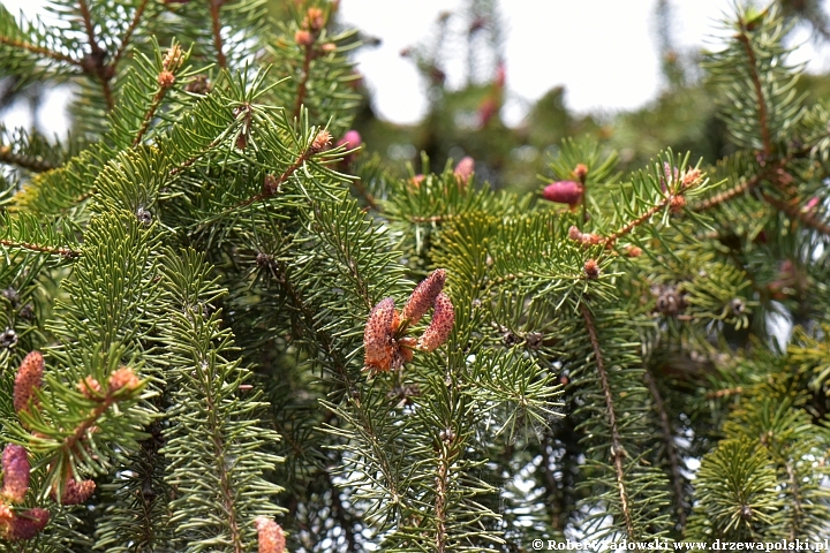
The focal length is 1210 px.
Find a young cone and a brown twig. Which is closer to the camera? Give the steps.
Young cone: pixel (380, 335), depth ≈ 39.6 cm
Brown twig: pixel (612, 422), depth ≈ 46.2 cm
Depths: 39.6 < 46.2
Closer: young cone
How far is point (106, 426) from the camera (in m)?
0.349
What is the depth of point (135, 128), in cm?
45.7
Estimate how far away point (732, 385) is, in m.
0.534
